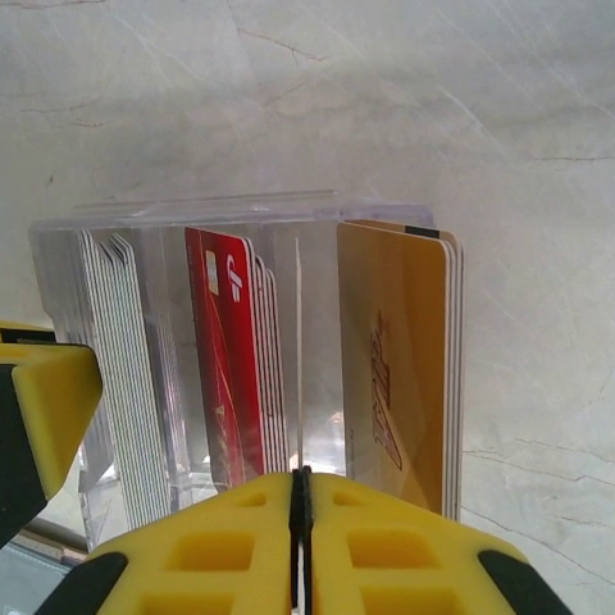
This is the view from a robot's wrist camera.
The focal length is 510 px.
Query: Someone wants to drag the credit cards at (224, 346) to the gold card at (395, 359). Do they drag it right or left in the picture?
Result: right
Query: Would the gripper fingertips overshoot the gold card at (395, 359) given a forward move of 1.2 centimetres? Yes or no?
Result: no
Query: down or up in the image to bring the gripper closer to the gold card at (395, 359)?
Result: up
